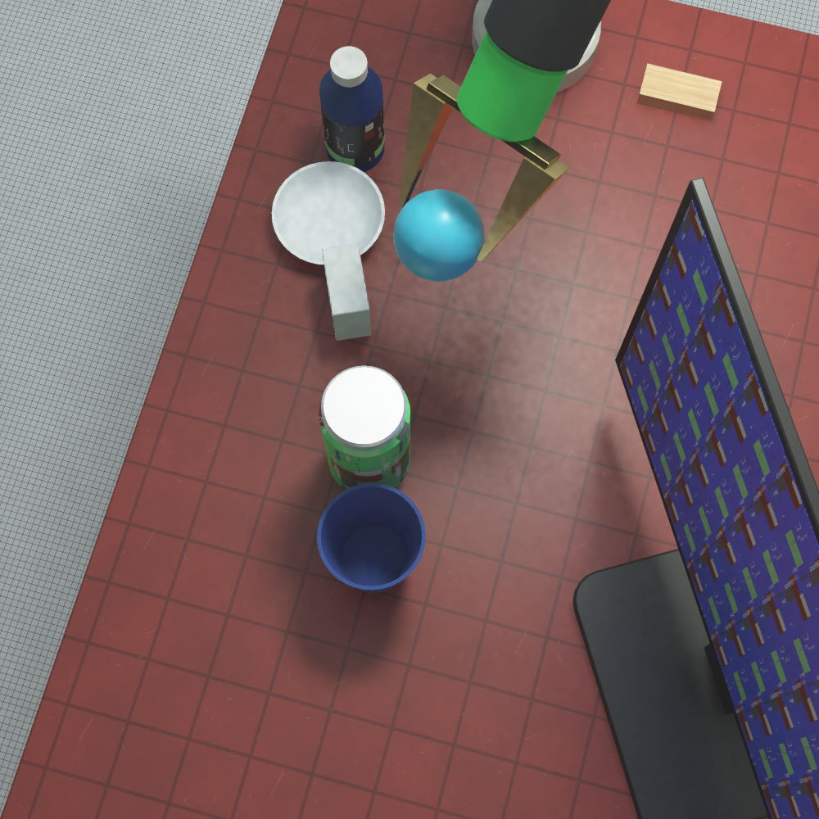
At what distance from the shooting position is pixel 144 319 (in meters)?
2.090

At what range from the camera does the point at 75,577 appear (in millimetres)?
1976

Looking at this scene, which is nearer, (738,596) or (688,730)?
(738,596)

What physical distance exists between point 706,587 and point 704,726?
0.144m

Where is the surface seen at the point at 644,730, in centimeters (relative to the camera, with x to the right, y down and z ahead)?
(18.5, 25.3, 111.5)

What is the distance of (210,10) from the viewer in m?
2.246

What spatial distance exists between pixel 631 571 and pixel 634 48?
492 millimetres

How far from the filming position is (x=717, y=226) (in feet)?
2.700

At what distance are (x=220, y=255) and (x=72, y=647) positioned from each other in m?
0.361

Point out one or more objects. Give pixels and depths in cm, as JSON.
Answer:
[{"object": "ball", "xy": [438, 235], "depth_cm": 99.7}, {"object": "bowl", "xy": [327, 210], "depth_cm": 125.5}]

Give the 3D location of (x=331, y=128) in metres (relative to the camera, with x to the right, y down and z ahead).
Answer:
(-0.067, -0.240, 1.206)

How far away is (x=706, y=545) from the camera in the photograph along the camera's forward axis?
100.7 cm

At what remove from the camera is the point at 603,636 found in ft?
3.731

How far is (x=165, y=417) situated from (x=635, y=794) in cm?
49.4

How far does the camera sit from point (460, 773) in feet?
3.659

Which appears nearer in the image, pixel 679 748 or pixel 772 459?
pixel 772 459

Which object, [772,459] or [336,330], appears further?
[336,330]

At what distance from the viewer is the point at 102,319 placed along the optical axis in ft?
6.860
